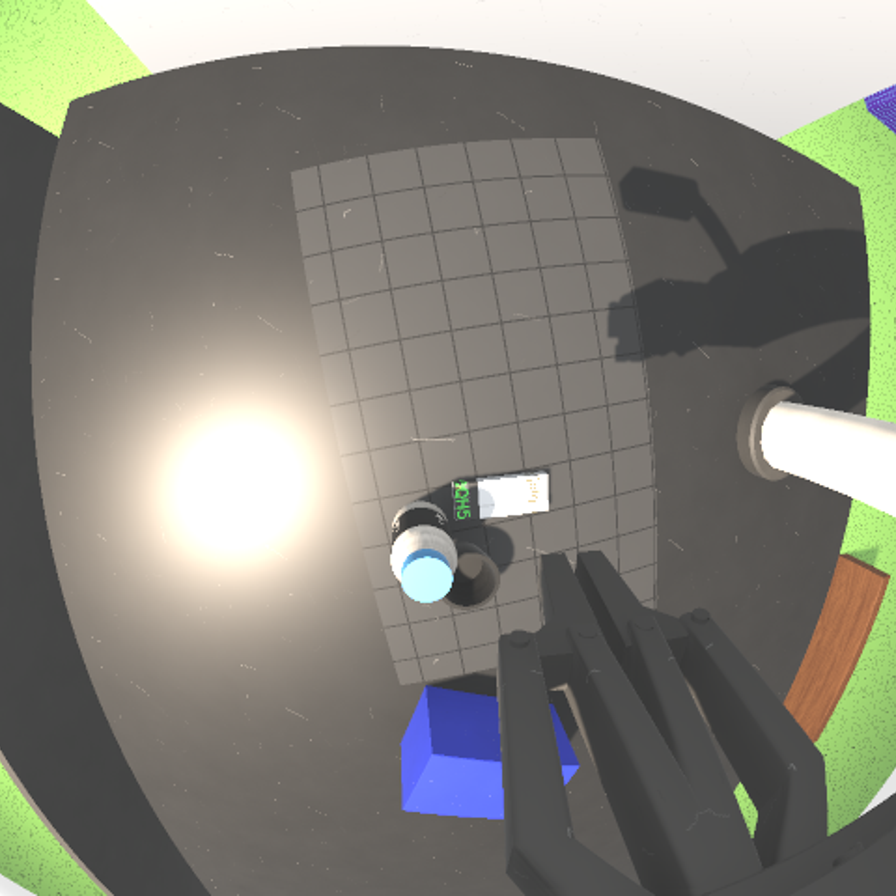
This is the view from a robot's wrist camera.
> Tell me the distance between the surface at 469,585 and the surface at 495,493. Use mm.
Around 79 mm
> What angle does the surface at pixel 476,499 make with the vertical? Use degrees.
Around 90°
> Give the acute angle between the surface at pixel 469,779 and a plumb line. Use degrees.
Around 90°
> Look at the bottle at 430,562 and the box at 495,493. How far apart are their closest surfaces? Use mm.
Around 6 mm
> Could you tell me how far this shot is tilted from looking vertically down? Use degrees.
Around 12°
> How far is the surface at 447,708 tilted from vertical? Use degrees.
Around 0°
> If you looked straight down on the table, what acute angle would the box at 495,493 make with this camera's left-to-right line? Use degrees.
Around 5°
